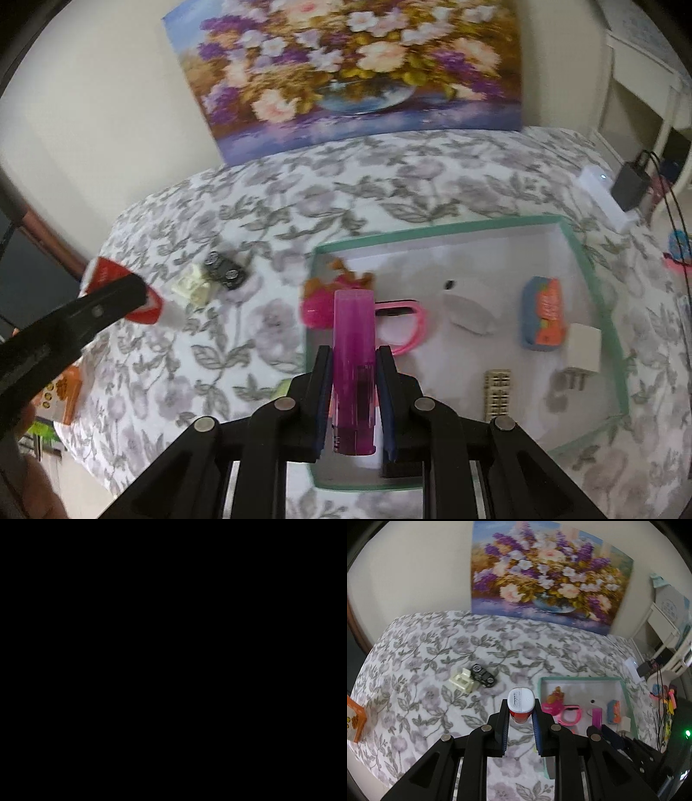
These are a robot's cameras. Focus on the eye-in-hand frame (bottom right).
How long does the black toy car at (483,675) measure from end to end (millimeters)? Tell me briefly.
Somewhere around 70mm.

How far from the camera would you say the white cap at (519,701) is (millimeters)? Answer in a sentence.
It's roughly 98mm from the lens.

For my lab report, what is the width of the black toy car at (483,675) (millimeters)? Tell me briefly.
Roughly 34mm.

